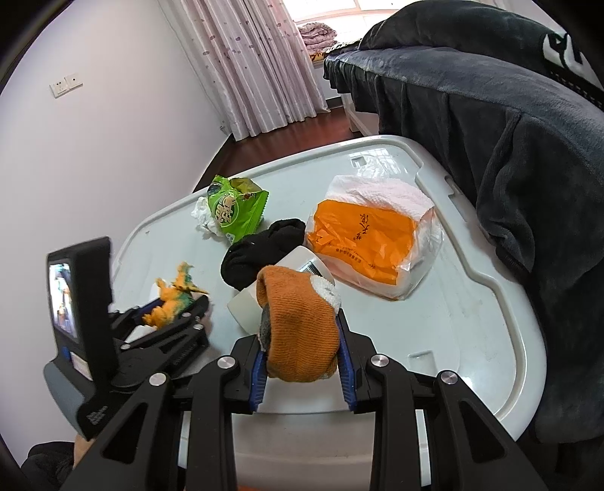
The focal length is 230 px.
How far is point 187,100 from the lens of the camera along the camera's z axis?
3.818 ft

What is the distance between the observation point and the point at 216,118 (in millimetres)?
1573

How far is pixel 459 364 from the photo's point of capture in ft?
0.415

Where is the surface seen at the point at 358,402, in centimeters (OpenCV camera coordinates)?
(1.7, 4.5, 6.3)

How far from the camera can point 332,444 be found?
0.123 meters

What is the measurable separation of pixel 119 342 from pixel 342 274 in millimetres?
194

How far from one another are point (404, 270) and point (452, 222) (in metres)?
0.096

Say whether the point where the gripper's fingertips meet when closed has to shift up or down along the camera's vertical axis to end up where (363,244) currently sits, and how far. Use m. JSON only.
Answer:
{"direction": "up", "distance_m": 0.052}

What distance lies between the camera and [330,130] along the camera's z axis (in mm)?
1393

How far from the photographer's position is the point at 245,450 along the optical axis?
0.436ft

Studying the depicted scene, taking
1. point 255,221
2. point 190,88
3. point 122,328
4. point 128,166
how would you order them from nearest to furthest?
1. point 122,328
2. point 255,221
3. point 128,166
4. point 190,88

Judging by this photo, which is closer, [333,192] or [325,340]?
[325,340]

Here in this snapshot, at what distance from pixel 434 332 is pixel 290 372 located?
4.80 inches

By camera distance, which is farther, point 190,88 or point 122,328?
point 190,88

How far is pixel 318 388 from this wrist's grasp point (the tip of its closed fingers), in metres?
0.063

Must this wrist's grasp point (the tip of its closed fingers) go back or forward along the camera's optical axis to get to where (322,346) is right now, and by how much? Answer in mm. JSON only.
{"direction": "back", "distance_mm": 42}

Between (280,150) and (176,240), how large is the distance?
128.3 cm

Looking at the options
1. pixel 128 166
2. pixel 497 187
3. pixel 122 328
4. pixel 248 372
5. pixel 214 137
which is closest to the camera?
pixel 248 372

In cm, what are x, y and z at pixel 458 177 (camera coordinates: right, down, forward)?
(18.8, -10.3, 22.3)

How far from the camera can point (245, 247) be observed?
0.204 metres

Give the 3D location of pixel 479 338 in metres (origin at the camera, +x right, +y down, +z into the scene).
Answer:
(0.133, 0.058, 0.132)

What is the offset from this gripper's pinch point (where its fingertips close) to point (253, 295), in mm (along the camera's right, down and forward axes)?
(-39, -12, 39)

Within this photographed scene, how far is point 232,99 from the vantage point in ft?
4.920

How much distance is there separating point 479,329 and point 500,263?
6.4 cm

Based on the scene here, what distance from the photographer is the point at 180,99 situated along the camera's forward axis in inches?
43.04

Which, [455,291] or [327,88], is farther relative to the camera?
[327,88]

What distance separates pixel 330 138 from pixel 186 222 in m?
1.225
